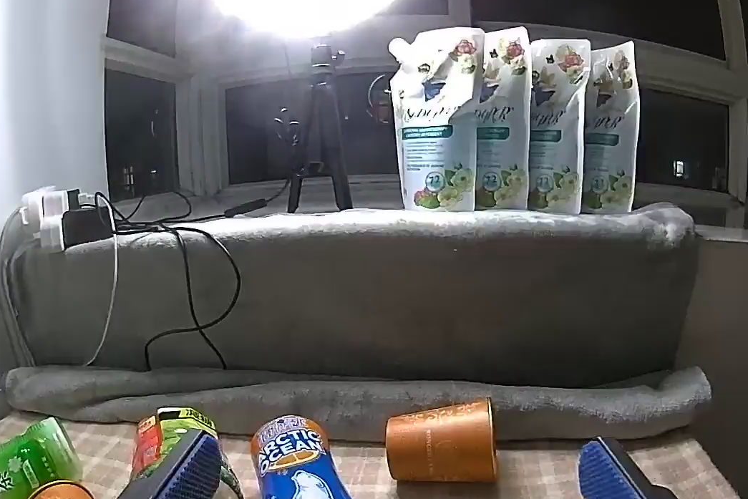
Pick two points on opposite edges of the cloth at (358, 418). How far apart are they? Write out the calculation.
Real size ≈ 5.7 cm
Edge pixels: (358, 380), (358, 440)
Size in the image = 440 - 380 = 60 px
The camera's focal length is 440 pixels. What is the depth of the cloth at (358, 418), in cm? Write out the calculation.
Distance = focal length × real size / size in the image = 440 × 5.7 / 60 = 41.8 cm
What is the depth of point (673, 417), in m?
0.35
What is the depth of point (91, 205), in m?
0.44
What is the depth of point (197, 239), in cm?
40.4
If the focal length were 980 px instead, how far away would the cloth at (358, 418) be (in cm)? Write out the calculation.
Distance = focal length × real size / size in the image = 980 × 5.7 / 60 = 93.1 cm
